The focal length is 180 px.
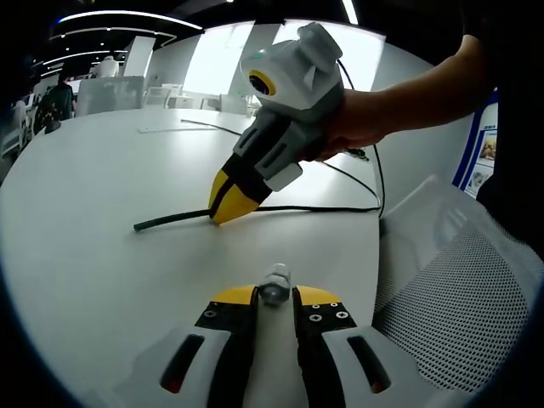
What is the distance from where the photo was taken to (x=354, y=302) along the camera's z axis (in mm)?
144

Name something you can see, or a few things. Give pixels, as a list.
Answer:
- cable gland (275, 280)

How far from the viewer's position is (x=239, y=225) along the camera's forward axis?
0.625 ft

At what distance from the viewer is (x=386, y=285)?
194 mm

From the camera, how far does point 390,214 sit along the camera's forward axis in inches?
13.45

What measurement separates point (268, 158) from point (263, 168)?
10 mm

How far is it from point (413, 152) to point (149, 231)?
2.648 m

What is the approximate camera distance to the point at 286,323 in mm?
111

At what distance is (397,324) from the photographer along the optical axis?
121 millimetres

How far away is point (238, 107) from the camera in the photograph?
1475mm

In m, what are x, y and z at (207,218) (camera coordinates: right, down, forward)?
(-0.072, 0.013, 0.183)

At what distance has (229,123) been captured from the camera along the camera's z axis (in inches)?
30.92

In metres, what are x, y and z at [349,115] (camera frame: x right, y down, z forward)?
(0.069, -0.084, 0.141)

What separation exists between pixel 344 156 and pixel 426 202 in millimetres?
884

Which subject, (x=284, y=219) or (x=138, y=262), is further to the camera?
(x=284, y=219)

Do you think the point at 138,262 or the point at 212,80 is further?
the point at 212,80

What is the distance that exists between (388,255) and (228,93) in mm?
3939

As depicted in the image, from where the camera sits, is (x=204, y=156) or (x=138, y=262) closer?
(x=138, y=262)
